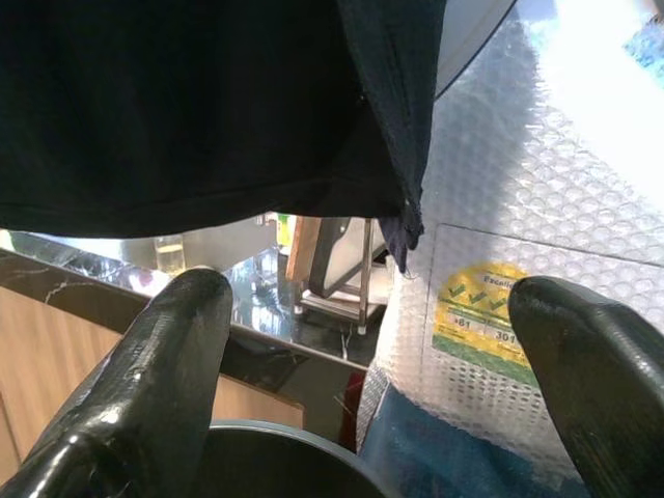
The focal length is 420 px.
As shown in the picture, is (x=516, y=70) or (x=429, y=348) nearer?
(x=516, y=70)

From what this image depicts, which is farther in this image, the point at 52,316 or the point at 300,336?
the point at 52,316

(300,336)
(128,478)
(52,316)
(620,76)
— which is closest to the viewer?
(128,478)

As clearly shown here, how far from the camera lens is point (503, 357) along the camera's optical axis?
11.15 inches

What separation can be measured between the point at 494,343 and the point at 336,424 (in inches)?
13.34

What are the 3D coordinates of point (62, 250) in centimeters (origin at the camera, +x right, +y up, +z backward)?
(-55.9, -0.3, -87.2)

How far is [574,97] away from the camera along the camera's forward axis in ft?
0.676

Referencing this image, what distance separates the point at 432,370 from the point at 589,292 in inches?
10.38

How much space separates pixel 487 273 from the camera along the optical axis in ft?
0.877

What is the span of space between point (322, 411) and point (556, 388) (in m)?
0.520

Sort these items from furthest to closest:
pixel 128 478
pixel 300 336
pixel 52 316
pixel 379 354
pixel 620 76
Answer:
1. pixel 52 316
2. pixel 300 336
3. pixel 379 354
4. pixel 620 76
5. pixel 128 478

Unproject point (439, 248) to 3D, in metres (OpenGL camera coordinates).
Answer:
(0.073, 0.000, -0.281)

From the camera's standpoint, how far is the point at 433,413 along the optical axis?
1.143ft

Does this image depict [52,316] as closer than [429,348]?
No

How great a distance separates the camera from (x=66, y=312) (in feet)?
2.724

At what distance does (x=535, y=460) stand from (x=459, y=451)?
0.061 meters

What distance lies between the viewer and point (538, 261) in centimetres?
24.5

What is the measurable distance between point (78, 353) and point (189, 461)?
3.089 ft

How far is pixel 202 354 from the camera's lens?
3.05 inches

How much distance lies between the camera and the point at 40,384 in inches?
37.79

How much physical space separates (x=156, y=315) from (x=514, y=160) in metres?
0.217

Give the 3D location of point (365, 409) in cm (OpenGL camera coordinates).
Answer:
(4.0, -18.1, -47.0)

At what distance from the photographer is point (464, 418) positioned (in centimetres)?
32.9
